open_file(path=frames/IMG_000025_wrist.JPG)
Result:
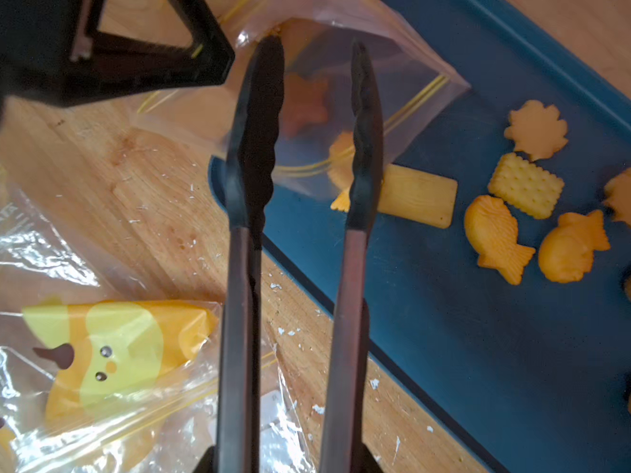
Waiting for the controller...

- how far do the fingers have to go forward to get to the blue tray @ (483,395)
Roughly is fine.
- 12 cm.
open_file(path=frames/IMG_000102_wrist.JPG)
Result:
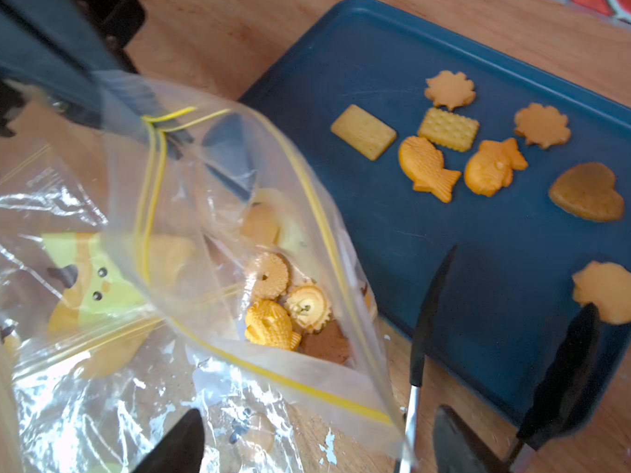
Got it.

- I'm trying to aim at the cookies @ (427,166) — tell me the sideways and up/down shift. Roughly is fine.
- 9 cm to the right / 2 cm up.
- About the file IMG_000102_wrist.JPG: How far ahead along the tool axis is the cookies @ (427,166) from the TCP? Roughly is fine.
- 21 cm.
